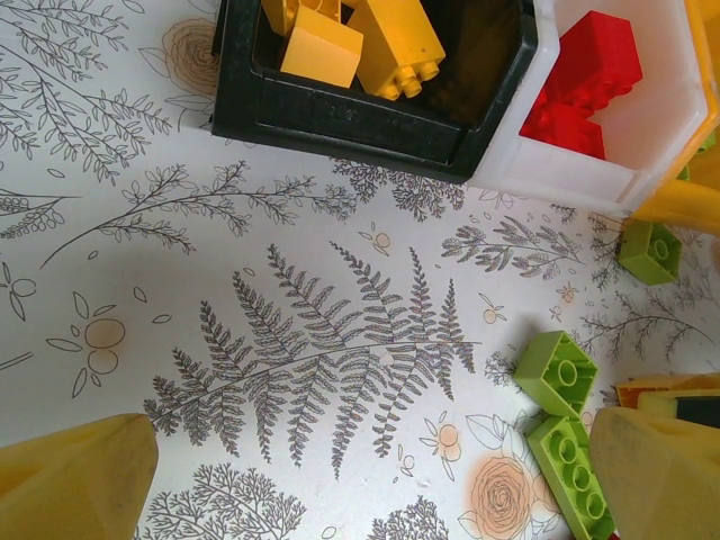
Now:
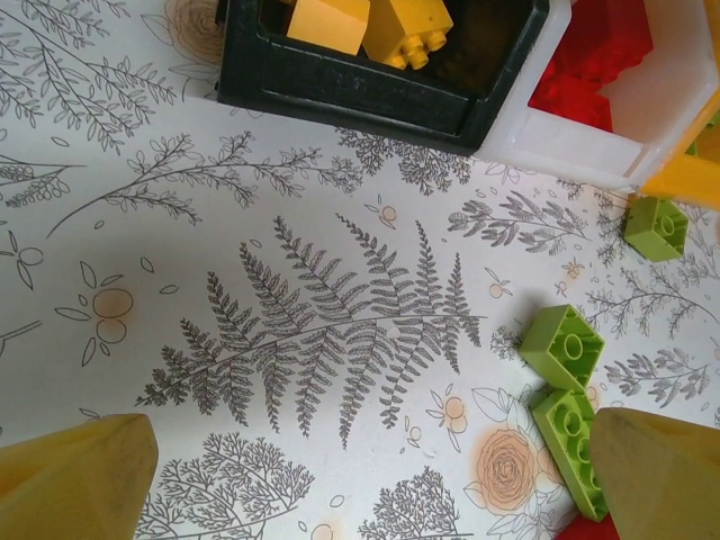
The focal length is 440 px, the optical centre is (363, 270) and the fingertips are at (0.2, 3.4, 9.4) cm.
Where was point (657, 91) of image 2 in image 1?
[647, 119]
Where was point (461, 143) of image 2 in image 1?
[454, 171]
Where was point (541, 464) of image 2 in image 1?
[537, 491]
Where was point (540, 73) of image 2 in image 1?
[531, 103]
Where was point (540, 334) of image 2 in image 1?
[534, 361]
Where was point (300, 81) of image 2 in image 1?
[294, 114]
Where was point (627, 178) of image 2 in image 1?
[619, 203]
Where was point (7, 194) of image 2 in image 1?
[2, 225]
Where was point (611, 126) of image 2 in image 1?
[603, 152]
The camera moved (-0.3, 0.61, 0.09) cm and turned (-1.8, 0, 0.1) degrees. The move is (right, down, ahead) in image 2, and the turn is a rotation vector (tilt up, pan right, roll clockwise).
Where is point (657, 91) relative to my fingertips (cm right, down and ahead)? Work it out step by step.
Match in image 1: (647, 119)
Lens distortion: small
Corrected for the turn = (647, 119) rotated by (1.8, 0, -0.1) degrees = (650, 103)
Parallax in y = 103 − 91 = 12 px
Pixels from centre = 103 − 270 = -167 px
Depth = (focal length × move down − pixels from centre × move ahead) / parallax = (440 × 0.61 − (-167) × 0.09) / 12 = (268.4 − (-15.03)) / 12 = 283.43 / 12 = 23.6 cm
Right of the camera ≈ 16.0 cm
Down from the camera ≈ -9.7 cm
From the fingertips = (right, down, depth) − fingertips = (16.0, -9.7, 23.6) − (0.2, 3.4, 9.4) = (15.8, -13.1, 14.2) cm
Is that point where the fingertips would close? no
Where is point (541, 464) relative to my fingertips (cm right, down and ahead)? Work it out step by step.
Match in image 1: (537, 491)
Lens distortion: small, but the shift is too small to rely on once the turn is undone
Depth by eye ≈ 22.8 cm
Right of the camera = (x − centre x) × depth / focal length = (541 − 363) × 22.8 / 440 = 9.2 cm
Down from the camera = (y − centre y) × depth / focal length = (464 − 270) × 22.8 / 440 = 10.1 cm
From the fingertips = (right, down, depth) − fingertips = (9.2, 10.1, 22.8) − (0.2, 3.4, 9.4) = (9.0, 6.7, 13.4) cm
Is that point where the fingertips would close? no
